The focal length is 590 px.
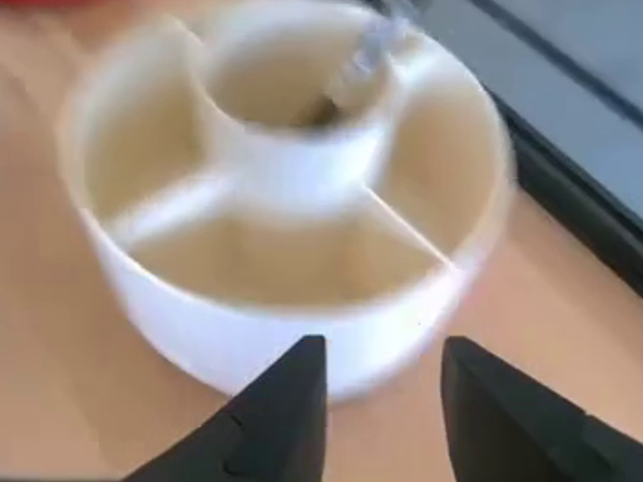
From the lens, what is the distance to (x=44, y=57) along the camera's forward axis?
37.7 centimetres

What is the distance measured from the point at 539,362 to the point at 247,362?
0.477 feet

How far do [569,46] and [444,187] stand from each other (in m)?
1.849

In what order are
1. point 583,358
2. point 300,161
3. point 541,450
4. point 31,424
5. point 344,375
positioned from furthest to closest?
point 583,358
point 31,424
point 344,375
point 300,161
point 541,450

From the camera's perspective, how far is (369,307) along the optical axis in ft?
0.580

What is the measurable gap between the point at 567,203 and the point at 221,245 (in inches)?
7.84

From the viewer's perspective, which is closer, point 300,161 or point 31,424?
point 300,161

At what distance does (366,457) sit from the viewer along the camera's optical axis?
241 mm

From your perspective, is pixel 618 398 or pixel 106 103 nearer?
pixel 106 103

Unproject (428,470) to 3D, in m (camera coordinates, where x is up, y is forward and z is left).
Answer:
(-0.095, 0.239, -0.044)

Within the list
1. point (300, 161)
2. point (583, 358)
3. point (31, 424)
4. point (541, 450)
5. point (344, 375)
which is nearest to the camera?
point (541, 450)

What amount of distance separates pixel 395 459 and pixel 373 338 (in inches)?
2.95

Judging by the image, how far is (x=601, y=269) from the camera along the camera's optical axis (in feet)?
1.012

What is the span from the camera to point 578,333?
284mm

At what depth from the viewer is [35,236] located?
0.296 metres

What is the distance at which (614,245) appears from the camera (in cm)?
30.4

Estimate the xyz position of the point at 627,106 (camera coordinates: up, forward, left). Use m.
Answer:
(0.380, 1.691, -0.870)

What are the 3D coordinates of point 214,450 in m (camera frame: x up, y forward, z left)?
(-0.023, 0.064, 0.012)

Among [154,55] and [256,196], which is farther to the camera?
[154,55]

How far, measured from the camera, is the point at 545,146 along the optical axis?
1.087ft

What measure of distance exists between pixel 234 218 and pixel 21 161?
0.177 meters

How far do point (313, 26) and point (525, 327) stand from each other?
0.169 m

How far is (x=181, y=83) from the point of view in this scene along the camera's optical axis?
0.822 feet
